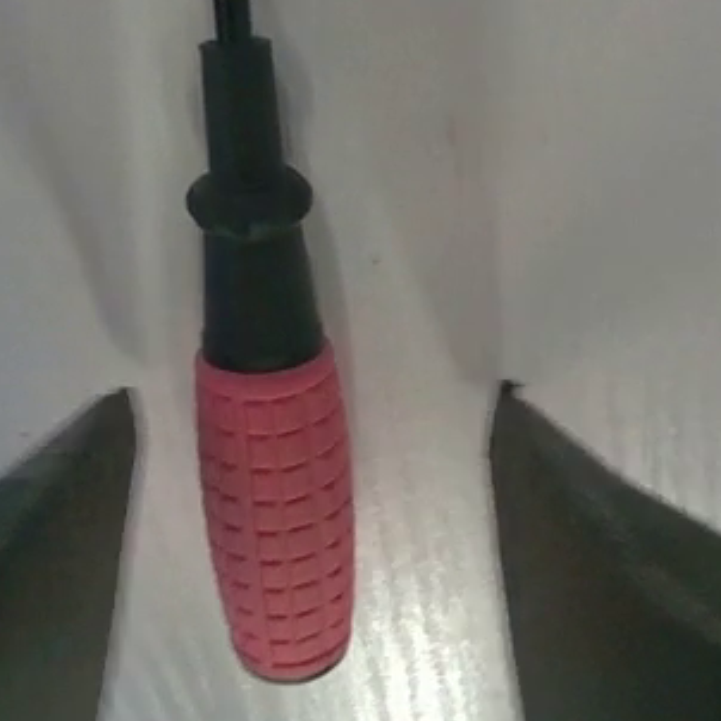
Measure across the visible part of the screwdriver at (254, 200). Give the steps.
Actual size ≈ 1.5 cm
Endpoints: (190, 207), (312, 195)
Size in the image = √((312 - 190)² + (207 - 195)²) = 123 px
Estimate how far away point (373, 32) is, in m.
0.130
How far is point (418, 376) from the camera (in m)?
0.156
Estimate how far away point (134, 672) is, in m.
0.194
